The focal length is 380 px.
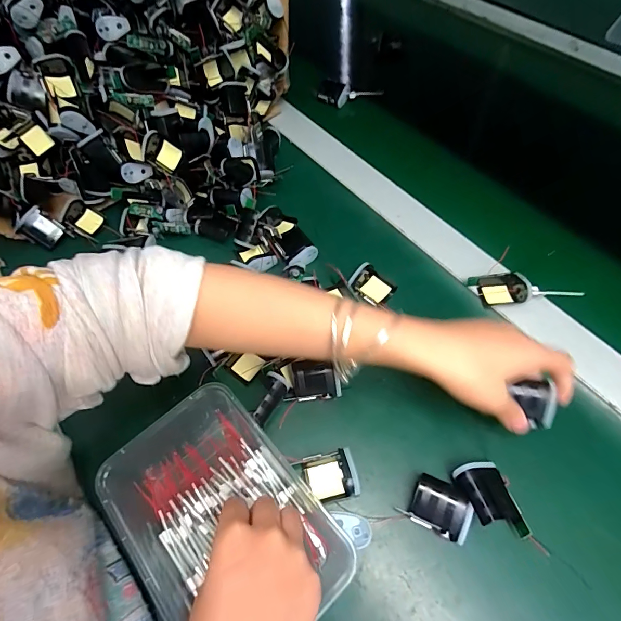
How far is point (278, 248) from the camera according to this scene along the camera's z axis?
1.395 ft

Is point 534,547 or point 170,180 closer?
point 534,547

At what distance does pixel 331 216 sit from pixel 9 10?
0.38 meters

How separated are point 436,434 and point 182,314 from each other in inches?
9.06

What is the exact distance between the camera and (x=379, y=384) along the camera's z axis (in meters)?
0.35

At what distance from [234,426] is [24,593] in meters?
0.16

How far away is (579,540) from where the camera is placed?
0.922ft

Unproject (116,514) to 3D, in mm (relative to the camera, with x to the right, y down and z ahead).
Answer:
(-131, 137, 258)

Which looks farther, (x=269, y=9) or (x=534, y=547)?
(x=269, y=9)

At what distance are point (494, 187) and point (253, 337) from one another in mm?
403

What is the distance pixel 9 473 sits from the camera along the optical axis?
0.23 meters

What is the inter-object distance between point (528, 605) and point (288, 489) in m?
0.18

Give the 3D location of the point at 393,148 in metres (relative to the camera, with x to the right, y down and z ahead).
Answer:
(0.120, -0.233, 0.549)

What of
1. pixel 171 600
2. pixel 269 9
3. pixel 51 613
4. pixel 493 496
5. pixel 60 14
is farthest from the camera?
pixel 269 9

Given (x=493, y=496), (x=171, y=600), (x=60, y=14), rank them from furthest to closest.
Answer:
(x=60, y=14)
(x=493, y=496)
(x=171, y=600)

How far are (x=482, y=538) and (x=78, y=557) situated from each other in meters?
0.28

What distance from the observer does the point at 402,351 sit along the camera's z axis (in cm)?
25.3

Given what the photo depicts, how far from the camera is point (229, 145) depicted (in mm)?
459

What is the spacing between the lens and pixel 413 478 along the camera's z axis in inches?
12.19

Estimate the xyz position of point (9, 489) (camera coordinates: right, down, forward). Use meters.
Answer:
(-0.177, 0.106, 0.225)

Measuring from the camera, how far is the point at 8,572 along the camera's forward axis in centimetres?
18.9

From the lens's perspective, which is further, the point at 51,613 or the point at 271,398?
the point at 271,398

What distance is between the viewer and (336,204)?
499 millimetres
